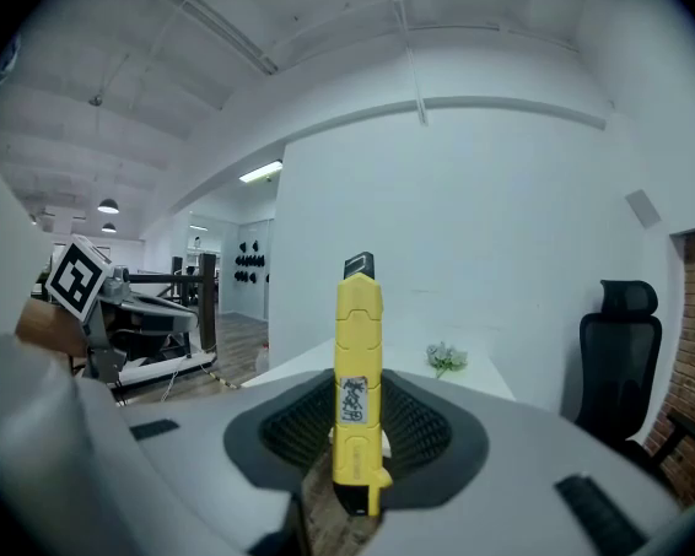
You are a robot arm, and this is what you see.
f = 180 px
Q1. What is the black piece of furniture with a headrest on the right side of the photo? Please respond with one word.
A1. Chair

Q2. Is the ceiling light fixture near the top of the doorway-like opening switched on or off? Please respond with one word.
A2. On

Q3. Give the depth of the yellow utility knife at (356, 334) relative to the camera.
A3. The yellow utility knife at (356, 334) sits about 10.6 cm away.

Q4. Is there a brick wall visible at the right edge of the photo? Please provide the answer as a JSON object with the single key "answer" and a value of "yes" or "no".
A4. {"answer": "yes"}

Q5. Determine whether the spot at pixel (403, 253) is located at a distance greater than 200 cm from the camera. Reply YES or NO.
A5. NO

